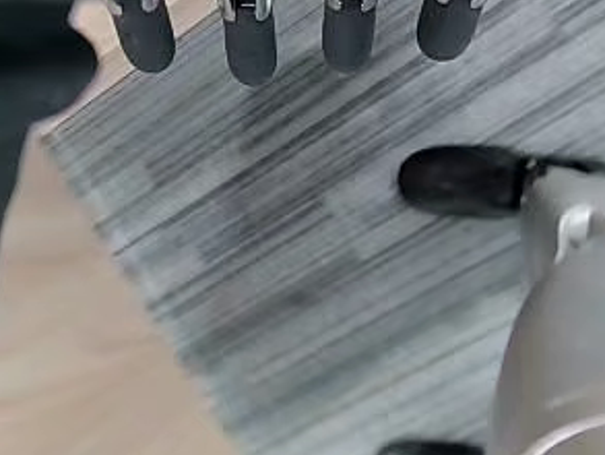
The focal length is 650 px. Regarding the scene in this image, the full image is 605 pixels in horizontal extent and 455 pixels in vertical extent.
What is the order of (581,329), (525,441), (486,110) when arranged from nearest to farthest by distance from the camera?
1. (525,441)
2. (581,329)
3. (486,110)

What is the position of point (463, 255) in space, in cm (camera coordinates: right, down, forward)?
(14.9, 2.5, 63.5)

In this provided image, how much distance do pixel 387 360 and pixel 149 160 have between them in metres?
0.313

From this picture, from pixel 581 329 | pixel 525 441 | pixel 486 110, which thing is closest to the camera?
pixel 525 441

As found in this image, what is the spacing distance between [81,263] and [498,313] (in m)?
0.425

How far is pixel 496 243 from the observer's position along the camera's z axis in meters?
0.631

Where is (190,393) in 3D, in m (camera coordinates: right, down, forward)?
(-0.119, 0.177, 0.693)

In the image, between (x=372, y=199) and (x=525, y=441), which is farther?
(x=372, y=199)

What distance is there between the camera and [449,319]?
0.645 metres

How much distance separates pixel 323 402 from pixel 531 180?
0.959 feet

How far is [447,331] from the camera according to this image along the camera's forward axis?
64.7cm

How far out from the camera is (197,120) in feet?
2.142

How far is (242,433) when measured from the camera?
0.691 meters

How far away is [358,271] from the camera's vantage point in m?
0.651

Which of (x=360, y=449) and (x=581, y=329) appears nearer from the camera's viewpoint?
(x=581, y=329)

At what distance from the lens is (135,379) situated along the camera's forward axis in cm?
69.7

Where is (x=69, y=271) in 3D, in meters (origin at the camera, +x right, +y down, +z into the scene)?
(-0.252, 0.048, 0.683)

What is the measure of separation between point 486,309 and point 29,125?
0.617 m

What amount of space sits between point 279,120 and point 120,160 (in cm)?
17.4

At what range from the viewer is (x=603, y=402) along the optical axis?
22.4 cm

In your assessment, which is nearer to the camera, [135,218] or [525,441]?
[525,441]

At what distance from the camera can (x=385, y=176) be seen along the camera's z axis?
635mm

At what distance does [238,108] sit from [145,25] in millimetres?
495
